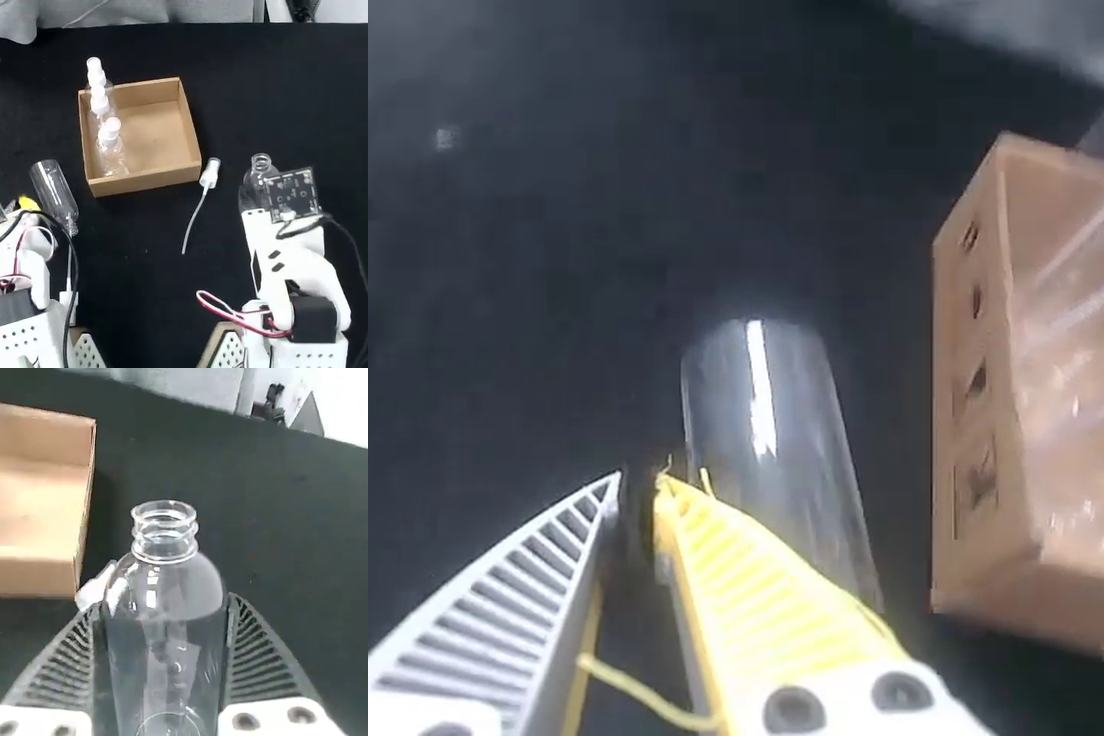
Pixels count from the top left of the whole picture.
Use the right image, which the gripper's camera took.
The box seen at 991,416 is it farther from camera than point 1040,193? (yes/no)

no

Is point 451,546 further back in the scene than point 829,340? (yes/no)

no

Looking at this photo, what's the depth of point 922,419 in cm? Use a full sentence.

In camera coordinates, point 922,419 has a depth of 24.4 centimeters.

Along the viewing direction, how far away is point 1051,563 in cm? Use a full sentence.

Seen from the camera, point 1051,563 lies at a depth of 16.6 centimeters.

The box seen at 991,416 is how far from point 922,419 in cm? Use a full sentence.

distance from point 922,419 to the box seen at 991,416 is roughly 4.2 centimeters

Camera-to-point 776,616 range in cm? Use a full sentence.

The camera is separated from point 776,616 by 9.6 centimeters.

Checking: how far is point 575,377 from my camera right now in cm? Use a full sentence.

Point 575,377 sits 22.1 centimeters from the camera.

